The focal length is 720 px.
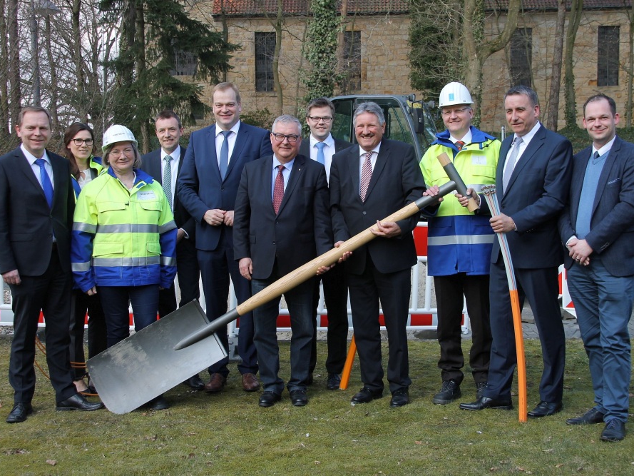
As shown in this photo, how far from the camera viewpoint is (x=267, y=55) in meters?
32.7

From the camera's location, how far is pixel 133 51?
22946mm

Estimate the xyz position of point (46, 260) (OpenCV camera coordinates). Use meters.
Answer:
(-1.80, 0.15, 4.83)

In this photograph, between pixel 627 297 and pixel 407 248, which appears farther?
pixel 407 248

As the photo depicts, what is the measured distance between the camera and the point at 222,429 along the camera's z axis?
456 centimetres

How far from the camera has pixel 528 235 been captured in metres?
4.61

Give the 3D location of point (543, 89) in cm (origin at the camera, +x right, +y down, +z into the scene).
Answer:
(1032, -675, 3278)

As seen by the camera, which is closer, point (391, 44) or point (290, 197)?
point (290, 197)

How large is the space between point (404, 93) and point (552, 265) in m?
28.1

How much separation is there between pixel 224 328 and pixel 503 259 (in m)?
2.31

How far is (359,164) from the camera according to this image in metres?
5.08

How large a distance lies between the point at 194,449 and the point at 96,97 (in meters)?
10.4

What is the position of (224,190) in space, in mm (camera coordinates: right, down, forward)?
(-711, -367, 5554)

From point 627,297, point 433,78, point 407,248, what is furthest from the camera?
point 433,78

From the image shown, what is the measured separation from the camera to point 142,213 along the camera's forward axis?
508 centimetres

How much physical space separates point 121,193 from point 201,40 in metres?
20.1

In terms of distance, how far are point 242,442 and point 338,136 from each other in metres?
9.63

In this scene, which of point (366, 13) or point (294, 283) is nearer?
point (294, 283)

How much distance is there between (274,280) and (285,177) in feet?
2.46

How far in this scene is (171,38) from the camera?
932 inches

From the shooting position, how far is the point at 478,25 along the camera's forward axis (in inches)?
881

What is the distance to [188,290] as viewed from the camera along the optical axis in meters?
5.69

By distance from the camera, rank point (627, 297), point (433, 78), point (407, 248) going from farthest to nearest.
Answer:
1. point (433, 78)
2. point (407, 248)
3. point (627, 297)
